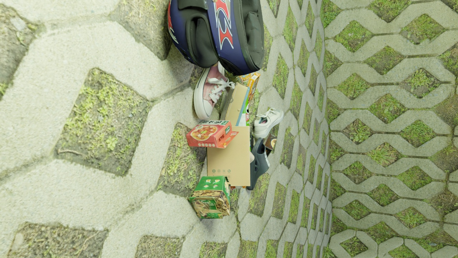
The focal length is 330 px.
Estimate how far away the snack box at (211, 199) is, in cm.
107.5
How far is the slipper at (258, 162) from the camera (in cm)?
138.2
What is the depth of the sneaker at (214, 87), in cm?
107.1
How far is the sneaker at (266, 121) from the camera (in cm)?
153.5
